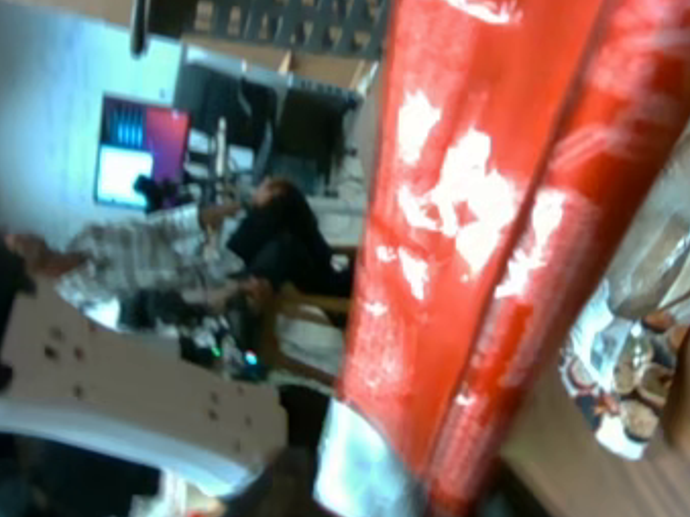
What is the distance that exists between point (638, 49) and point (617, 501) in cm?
33.3

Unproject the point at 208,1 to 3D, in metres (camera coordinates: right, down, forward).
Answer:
(-0.091, -0.175, 0.451)

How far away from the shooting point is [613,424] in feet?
1.00

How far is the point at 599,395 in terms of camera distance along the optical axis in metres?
0.31

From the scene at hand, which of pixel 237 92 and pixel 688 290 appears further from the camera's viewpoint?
pixel 237 92

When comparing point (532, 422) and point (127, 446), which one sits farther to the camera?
point (532, 422)

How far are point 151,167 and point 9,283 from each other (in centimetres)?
258.5

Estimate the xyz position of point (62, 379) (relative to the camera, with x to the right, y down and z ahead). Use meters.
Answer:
(-0.132, 0.057, 0.324)

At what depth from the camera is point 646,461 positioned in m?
0.32

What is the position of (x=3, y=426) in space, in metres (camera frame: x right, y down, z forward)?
(-0.149, 0.073, 0.303)

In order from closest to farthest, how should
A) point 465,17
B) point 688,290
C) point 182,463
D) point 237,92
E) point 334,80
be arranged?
point 465,17 < point 688,290 < point 182,463 < point 334,80 < point 237,92

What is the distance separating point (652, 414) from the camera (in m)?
0.29

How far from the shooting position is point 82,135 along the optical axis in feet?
12.38

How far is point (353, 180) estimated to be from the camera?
361.4cm

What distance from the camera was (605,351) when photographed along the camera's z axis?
30.3 centimetres

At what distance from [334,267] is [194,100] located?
5.645ft

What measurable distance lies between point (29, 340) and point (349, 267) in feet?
6.75

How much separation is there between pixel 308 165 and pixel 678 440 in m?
3.37

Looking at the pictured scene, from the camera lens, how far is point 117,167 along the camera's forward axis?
278.5 centimetres

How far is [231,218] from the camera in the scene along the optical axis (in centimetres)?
223.8

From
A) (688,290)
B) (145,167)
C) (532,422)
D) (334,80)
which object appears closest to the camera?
(688,290)

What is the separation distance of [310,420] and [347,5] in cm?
29.5
